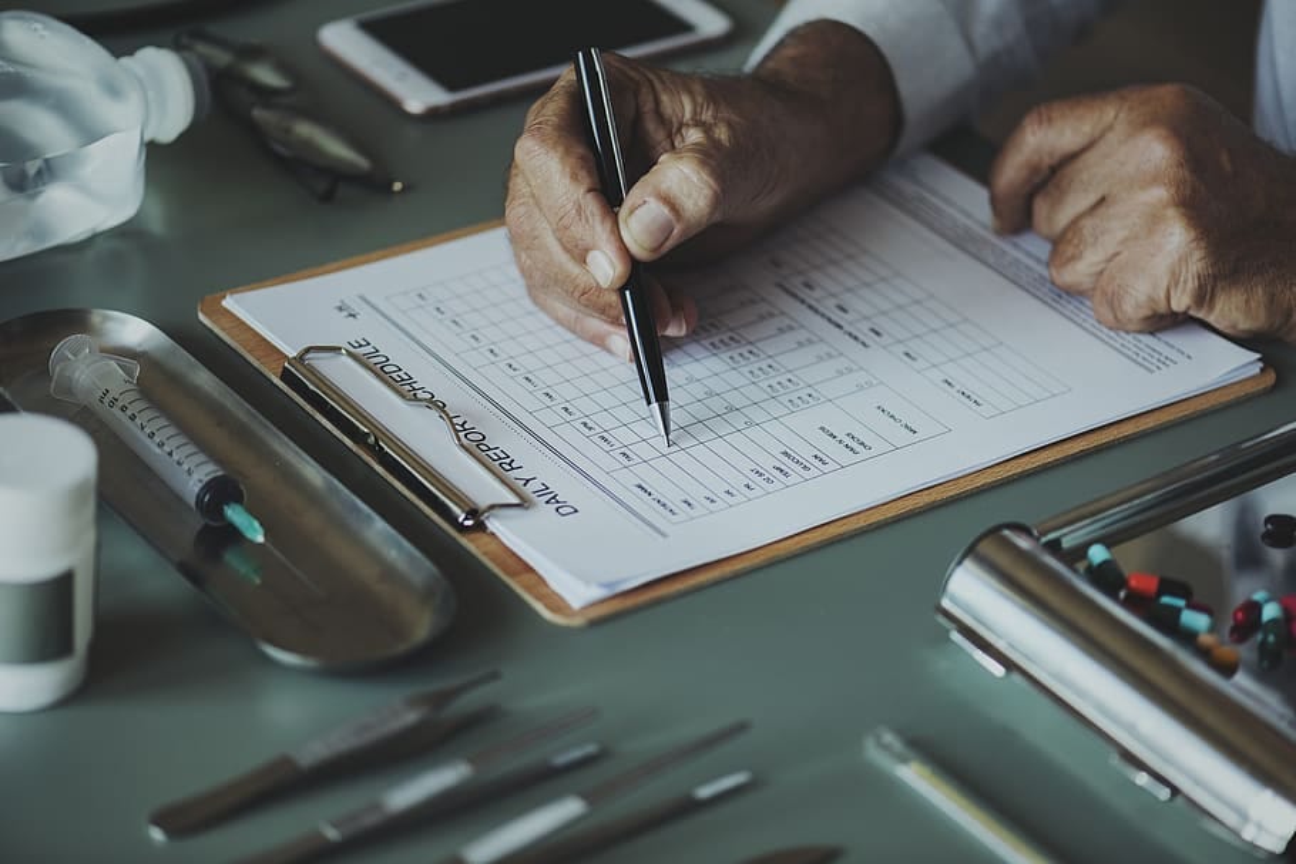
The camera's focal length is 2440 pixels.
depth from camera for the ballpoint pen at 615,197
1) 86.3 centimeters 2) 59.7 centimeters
1
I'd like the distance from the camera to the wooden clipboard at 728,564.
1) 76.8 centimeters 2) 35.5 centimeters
1
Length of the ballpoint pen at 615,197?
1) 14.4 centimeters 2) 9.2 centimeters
1
